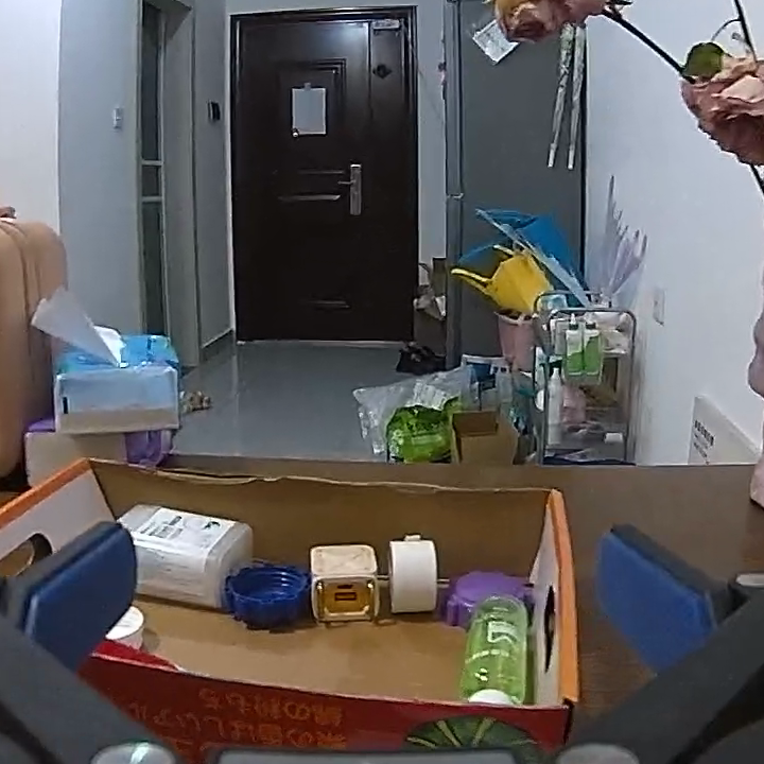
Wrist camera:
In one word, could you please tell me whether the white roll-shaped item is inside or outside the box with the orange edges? Inside
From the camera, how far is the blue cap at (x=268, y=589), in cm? 46.1
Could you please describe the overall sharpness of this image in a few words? Somewhat soft and slightly grainy
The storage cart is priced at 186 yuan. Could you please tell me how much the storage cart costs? The storage cart costs 186 yuan.
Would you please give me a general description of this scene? An open cardboard box holding several small items, including a dark blue lid and a green bottle, sits on a dark brown surface between two blue gripper pads. Behind it is a room with a grey floor, a dark door and a small cart loaded with bottles. Pink flowers hang into view at the upper right.
